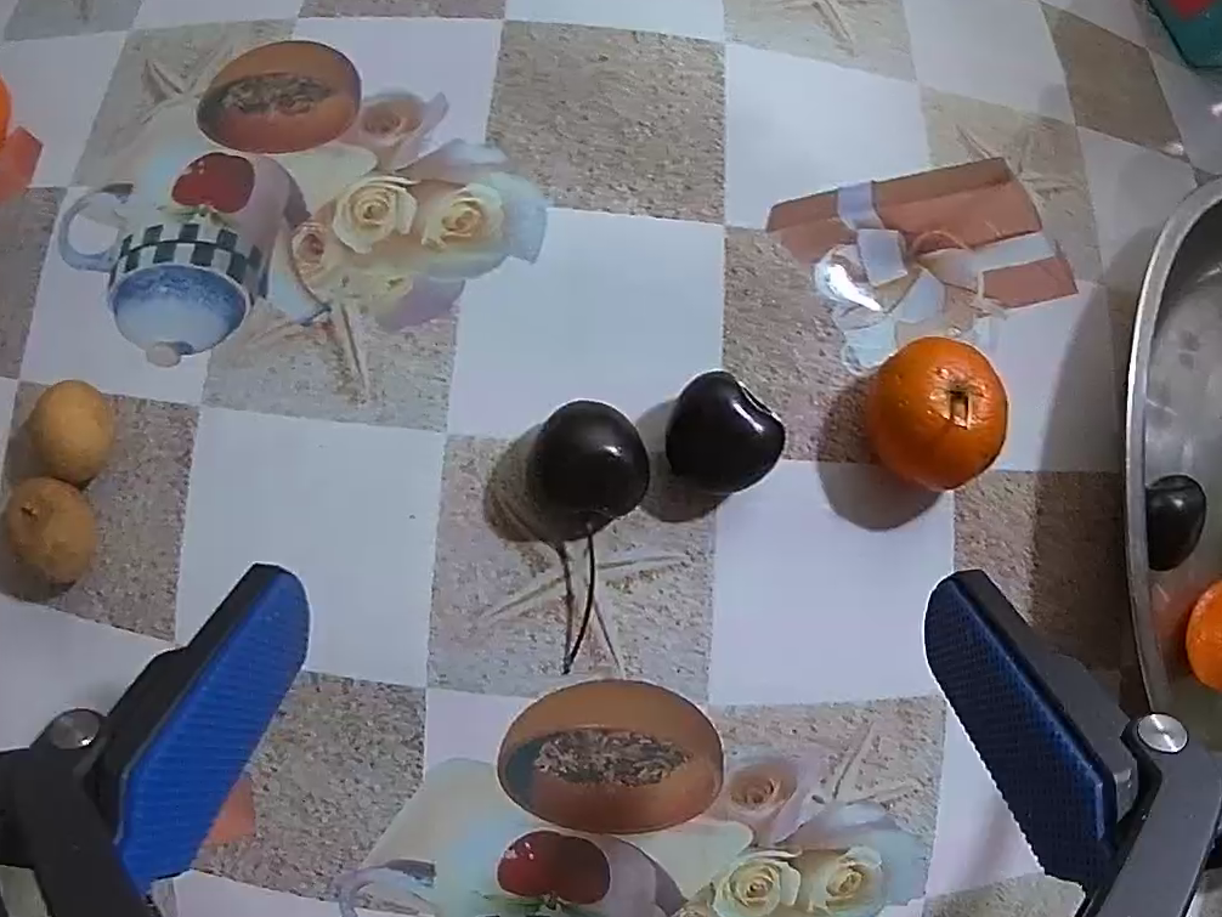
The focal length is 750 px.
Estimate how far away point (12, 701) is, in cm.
14.0
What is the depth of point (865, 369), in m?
0.19
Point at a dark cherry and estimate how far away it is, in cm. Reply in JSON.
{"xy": [722, 437], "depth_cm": 16.2}
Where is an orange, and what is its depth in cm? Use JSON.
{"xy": [938, 409], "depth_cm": 15.9}
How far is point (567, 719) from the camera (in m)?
0.16
